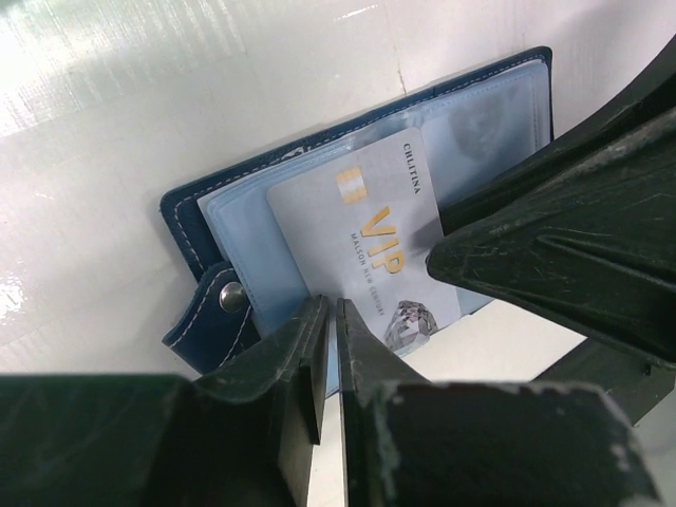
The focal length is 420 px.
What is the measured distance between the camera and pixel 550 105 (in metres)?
0.171

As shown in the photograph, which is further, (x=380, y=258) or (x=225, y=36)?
(x=380, y=258)

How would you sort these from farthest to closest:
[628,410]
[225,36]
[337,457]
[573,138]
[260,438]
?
[628,410] → [337,457] → [573,138] → [225,36] → [260,438]

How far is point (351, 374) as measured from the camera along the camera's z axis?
0.079 metres

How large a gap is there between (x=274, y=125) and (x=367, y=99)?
0.034 meters

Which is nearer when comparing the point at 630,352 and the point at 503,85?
the point at 630,352

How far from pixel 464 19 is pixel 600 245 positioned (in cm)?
9.0

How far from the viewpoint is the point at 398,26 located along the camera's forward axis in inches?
5.29

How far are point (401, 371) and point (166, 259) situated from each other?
0.083 metres

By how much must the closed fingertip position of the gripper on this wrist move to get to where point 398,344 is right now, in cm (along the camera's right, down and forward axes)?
(2.8, 2.0, 2.1)

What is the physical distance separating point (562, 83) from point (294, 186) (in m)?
0.131

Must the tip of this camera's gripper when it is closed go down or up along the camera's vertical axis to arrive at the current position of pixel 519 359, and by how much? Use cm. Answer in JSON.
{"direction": "down", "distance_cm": 4.2}

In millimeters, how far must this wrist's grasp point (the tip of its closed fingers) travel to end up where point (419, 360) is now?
71

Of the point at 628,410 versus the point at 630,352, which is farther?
the point at 628,410

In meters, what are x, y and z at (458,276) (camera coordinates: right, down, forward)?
(0.039, 0.006, 0.138)

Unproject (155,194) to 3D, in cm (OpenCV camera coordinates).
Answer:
(-5.4, -1.8, 11.9)

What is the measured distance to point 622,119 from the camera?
0.126 meters

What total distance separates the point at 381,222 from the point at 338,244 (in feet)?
0.056

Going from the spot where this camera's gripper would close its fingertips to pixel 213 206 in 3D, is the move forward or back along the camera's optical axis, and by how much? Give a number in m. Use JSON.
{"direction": "back", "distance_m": 0.031}

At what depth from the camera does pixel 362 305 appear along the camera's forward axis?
6.16 inches

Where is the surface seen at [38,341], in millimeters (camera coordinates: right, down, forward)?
(-88, 24, 118)

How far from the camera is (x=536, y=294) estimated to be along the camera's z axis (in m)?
0.132

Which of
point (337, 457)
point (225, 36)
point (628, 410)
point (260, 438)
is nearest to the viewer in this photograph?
point (260, 438)

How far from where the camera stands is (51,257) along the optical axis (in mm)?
112

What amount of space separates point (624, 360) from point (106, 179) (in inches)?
13.35

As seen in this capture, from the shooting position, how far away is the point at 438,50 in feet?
0.473

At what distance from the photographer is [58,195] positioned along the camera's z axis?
108 millimetres
